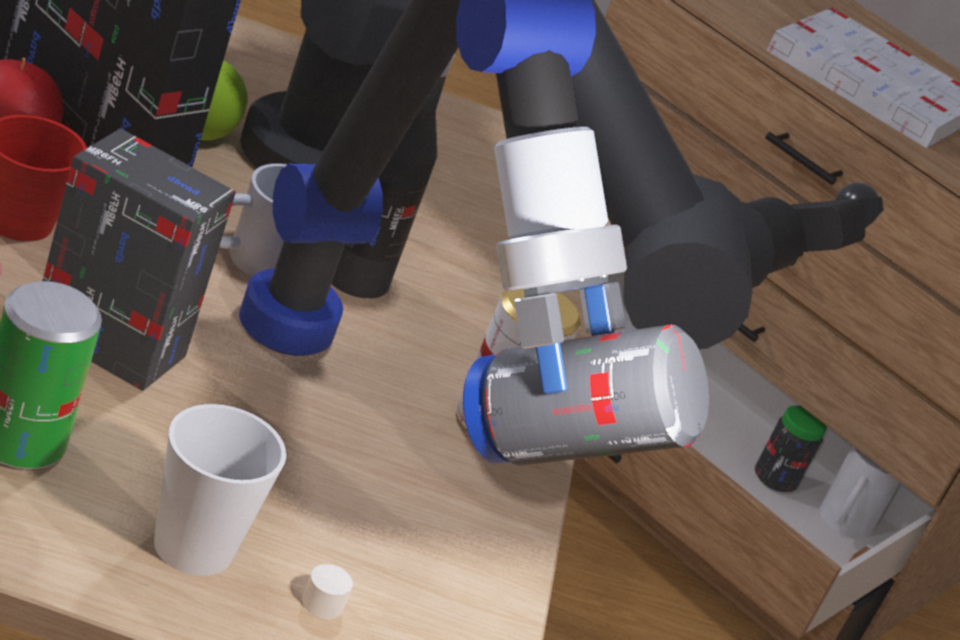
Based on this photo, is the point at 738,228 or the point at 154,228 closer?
the point at 154,228

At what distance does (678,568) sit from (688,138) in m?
0.567

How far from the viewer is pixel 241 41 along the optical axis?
2.040 m

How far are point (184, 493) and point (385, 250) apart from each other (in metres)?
0.418

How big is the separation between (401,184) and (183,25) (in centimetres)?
21.8

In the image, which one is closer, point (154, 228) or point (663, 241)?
point (154, 228)

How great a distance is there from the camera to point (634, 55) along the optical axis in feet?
8.739

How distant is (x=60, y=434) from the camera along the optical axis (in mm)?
1417

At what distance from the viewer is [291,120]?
1843 millimetres

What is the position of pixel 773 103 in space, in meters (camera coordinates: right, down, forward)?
(0.367, -0.271, 2.541)

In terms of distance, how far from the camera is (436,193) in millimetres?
1921

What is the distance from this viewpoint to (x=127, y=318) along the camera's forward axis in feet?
4.966

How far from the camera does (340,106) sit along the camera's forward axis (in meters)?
1.819

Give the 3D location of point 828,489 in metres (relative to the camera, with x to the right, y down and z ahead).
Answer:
(0.465, 0.226, 2.710)

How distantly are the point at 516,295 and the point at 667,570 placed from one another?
45.89 inches

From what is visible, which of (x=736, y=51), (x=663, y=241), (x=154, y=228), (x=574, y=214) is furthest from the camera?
(x=736, y=51)

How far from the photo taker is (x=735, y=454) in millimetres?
2705
